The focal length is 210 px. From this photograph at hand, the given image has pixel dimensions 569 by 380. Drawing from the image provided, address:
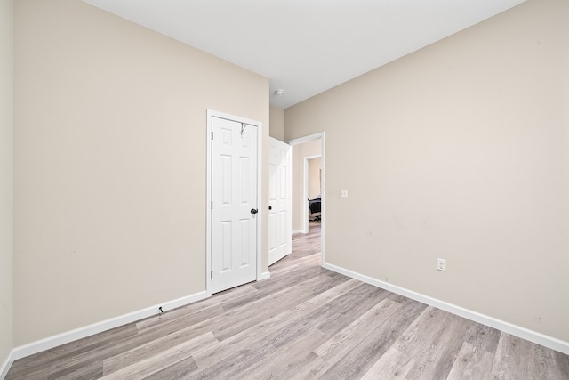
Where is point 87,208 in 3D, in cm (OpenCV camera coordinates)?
(-166, 16, 180)

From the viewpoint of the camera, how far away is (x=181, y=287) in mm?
2283

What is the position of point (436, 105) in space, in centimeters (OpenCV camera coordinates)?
(160, -89, 226)

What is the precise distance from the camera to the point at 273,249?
137 inches

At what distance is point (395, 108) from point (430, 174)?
35.5 inches

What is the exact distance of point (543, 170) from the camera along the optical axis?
5.55 feet

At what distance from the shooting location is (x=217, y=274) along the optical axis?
2.53 metres

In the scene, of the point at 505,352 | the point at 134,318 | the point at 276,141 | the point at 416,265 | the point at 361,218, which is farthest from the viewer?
the point at 276,141

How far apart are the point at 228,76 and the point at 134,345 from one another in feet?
9.21

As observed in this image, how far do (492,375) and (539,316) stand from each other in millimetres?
755

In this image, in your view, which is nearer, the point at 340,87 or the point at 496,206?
the point at 496,206

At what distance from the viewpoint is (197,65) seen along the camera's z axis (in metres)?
2.38

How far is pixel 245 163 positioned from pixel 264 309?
1694 millimetres

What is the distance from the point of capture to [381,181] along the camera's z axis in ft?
8.89

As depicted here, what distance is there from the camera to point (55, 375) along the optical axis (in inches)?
56.1

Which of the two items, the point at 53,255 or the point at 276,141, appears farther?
the point at 276,141

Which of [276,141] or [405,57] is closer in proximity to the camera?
[405,57]

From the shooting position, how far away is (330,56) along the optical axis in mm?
2494

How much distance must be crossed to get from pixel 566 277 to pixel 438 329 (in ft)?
3.27

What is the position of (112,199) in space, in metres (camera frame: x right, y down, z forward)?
(-1.53, 0.09, 1.90)

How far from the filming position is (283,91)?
132 inches

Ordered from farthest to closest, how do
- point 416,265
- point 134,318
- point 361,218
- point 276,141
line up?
point 276,141 → point 361,218 → point 416,265 → point 134,318

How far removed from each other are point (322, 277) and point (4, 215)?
3066 mm
